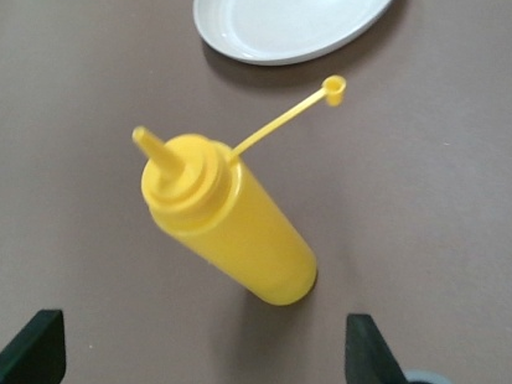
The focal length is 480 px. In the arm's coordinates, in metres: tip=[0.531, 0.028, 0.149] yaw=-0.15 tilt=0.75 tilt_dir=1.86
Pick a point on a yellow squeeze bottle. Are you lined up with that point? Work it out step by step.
Yellow squeeze bottle: pixel (206, 200)
Spot straight below the gripper: (318, 373)
Gap right in the picture ≈ -0.005 m
Gap up in the picture ≈ 0.050 m
Picture right, in the arm's axes = (cos(yaw), sin(yaw)) = (cos(-0.15), sin(-0.15)) = (0.989, -0.149)
Picture up, in the arm's axes = (-sin(yaw), cos(yaw)) = (0.149, 0.989)
Move = gap right × picture right + gap up × picture up = -0.005 × (0.989, -0.149) + 0.050 × (0.149, 0.989) = (0.003, 0.050) m
New position = tip + move = (0.531, 0.028) + (0.003, 0.050) = (0.534, 0.078) m
Length of the move = √(0.003² + 0.050²) = 0.050 m
Lined up (within 0.02 m)? 0.050 ≥ 0.02, so no
